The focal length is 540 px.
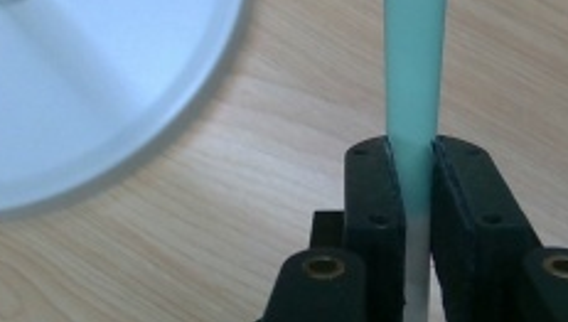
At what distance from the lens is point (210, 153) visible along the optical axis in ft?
0.73

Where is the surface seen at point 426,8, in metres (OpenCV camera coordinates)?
(0.023, -0.025, 0.084)

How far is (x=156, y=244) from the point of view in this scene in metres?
0.22

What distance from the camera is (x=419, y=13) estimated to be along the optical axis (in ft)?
0.28

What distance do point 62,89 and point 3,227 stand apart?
0.194 ft

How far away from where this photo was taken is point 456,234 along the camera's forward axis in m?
0.08

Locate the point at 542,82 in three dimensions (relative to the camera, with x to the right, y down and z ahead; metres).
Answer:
(0.106, -0.032, 0.206)

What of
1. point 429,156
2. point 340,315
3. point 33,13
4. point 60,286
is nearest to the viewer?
point 340,315

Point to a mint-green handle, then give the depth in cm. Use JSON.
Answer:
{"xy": [416, 11], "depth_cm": 8.5}

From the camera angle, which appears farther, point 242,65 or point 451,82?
point 242,65

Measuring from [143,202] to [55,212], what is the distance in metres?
0.04

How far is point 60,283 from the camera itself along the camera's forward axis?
21.8 cm

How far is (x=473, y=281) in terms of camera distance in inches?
2.85

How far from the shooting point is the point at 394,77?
0.09 metres

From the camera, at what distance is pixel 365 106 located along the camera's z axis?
218 mm

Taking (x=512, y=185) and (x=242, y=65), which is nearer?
(x=512, y=185)

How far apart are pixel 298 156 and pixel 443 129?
0.06 m

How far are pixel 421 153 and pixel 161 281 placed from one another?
0.469 feet
